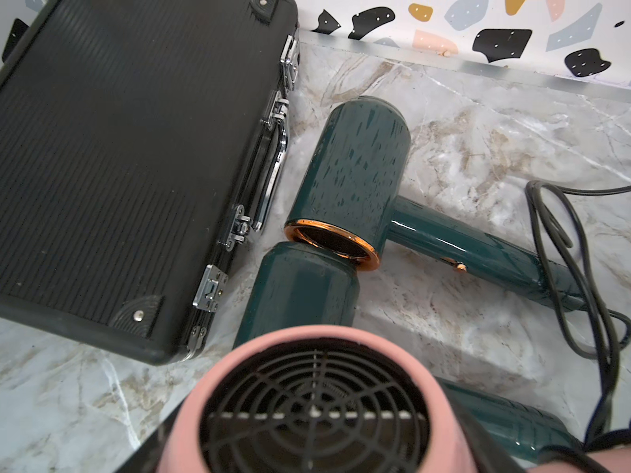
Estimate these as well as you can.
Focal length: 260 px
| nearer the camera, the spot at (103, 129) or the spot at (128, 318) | The spot at (128, 318) |
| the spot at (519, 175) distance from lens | 26.2 cm |
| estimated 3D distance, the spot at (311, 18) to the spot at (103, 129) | 25.8 cm |
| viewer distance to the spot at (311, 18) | 32.3 cm |
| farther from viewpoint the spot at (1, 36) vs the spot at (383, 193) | The spot at (1, 36) |
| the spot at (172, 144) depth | 19.4 cm |
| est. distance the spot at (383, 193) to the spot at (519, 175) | 17.3 cm |
